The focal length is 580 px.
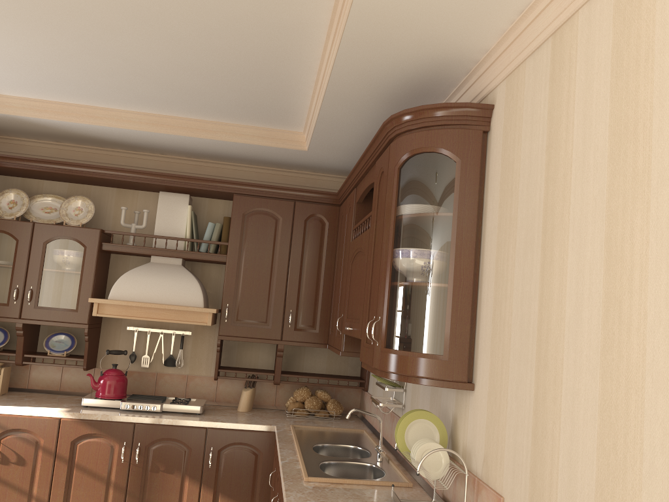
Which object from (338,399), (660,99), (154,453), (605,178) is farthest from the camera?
(338,399)

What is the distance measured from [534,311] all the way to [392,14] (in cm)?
105

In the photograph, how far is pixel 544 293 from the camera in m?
1.58

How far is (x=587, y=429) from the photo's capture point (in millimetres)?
1318

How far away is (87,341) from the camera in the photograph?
3615mm

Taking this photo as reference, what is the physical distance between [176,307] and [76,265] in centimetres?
71

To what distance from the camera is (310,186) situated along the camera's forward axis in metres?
4.14

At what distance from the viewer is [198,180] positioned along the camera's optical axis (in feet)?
12.3

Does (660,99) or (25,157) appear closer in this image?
(660,99)

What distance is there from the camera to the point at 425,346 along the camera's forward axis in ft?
6.78

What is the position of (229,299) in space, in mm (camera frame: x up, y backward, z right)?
(-308, -3712, -672)

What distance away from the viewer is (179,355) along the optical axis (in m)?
3.90

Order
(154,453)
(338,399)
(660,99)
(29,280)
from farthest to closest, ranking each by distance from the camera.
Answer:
(338,399)
(29,280)
(154,453)
(660,99)

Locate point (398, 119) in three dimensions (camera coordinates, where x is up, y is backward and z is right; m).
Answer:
(0.52, -2.27, 0.25)

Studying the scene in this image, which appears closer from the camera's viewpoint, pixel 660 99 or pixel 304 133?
pixel 660 99

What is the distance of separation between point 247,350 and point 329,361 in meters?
0.57

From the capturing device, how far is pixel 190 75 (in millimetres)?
2824

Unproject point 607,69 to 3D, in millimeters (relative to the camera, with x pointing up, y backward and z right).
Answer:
(433, -1385, 654)

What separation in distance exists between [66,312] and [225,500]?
58.6 inches

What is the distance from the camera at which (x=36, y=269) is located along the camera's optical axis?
358cm

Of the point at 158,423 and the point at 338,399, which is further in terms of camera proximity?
the point at 338,399

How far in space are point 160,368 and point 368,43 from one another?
270cm

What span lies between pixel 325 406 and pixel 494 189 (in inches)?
90.3
